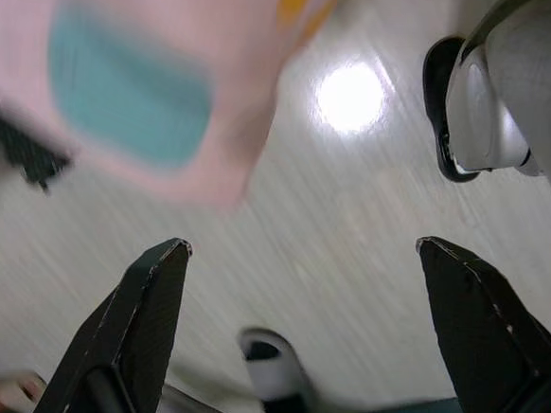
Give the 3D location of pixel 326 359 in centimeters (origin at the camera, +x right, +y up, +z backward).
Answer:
(9.4, -28.4, -71.1)

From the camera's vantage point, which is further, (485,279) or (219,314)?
(219,314)

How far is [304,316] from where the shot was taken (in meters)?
0.690

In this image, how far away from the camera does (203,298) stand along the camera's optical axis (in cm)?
73.2

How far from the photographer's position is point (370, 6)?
504mm

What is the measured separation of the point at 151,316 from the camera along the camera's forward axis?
0.264ft

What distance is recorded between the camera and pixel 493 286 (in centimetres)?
7.9

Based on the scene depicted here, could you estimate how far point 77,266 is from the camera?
79.0cm

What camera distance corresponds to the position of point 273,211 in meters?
0.636

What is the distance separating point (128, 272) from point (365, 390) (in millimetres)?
741

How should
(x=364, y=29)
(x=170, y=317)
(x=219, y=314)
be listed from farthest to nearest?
1. (x=219, y=314)
2. (x=364, y=29)
3. (x=170, y=317)

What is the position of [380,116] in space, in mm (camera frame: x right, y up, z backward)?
(149, 129, -548)

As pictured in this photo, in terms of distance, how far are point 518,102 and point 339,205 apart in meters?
0.430

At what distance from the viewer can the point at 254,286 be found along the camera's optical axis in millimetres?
693

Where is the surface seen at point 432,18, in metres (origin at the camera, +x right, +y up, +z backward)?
(0.200, 0.241, -0.492)

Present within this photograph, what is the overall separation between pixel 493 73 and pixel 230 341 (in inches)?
26.41

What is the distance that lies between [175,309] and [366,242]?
0.544 meters

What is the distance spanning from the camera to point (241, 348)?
29.14 inches

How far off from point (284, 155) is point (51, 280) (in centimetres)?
59.5

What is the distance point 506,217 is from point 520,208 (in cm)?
2.2

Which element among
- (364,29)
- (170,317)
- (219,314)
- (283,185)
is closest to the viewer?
(170,317)

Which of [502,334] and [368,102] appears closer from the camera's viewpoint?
[502,334]

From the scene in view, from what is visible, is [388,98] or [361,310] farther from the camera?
[361,310]
